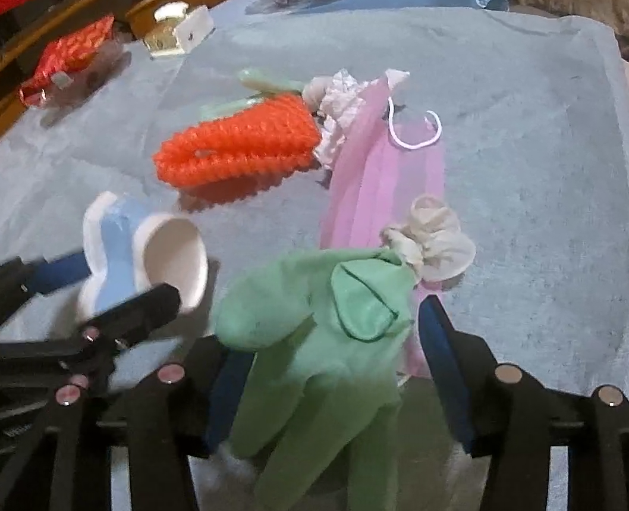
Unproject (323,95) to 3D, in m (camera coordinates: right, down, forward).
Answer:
(0.006, -0.123, 0.263)

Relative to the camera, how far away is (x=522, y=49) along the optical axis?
26.3 centimetres

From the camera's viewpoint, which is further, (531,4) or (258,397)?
(531,4)

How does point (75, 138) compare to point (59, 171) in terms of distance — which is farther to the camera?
point (75, 138)

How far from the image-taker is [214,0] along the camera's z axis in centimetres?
104.9

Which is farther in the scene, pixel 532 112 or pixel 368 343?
pixel 532 112

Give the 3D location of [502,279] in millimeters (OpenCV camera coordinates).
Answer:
(91, 14, 162)

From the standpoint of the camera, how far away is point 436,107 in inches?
9.94

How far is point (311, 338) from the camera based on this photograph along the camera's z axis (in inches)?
5.25

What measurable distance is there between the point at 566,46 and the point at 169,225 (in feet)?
1.149

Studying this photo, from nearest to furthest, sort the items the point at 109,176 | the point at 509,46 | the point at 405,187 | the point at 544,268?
the point at 544,268 < the point at 405,187 < the point at 509,46 < the point at 109,176

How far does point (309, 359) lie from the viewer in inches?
5.19

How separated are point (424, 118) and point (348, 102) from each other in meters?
0.066

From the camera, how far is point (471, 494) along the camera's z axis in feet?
0.367

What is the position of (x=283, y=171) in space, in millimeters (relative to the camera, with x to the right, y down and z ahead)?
(-22, -59, 253)

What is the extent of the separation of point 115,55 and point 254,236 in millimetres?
628

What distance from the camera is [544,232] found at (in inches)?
6.54

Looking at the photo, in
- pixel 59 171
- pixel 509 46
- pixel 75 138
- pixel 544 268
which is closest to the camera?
pixel 544 268

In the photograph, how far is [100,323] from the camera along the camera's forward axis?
0.411ft

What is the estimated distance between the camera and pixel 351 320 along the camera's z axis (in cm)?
13.4

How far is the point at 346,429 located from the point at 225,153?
0.174 meters

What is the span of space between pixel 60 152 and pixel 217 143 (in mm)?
394

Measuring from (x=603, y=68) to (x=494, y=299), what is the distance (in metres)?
0.216
